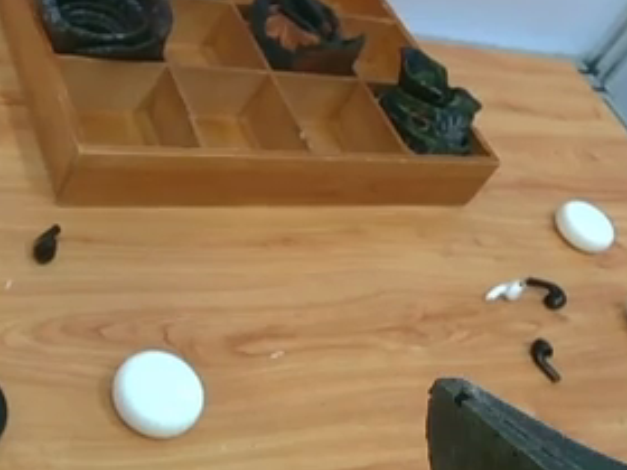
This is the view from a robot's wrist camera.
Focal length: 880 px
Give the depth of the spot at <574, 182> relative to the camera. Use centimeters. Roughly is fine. 84
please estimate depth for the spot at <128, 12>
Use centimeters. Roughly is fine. 59
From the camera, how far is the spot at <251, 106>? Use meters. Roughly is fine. 0.66
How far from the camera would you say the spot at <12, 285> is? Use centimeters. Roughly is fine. 47
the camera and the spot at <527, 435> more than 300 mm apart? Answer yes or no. no
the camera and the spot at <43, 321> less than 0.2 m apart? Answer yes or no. no
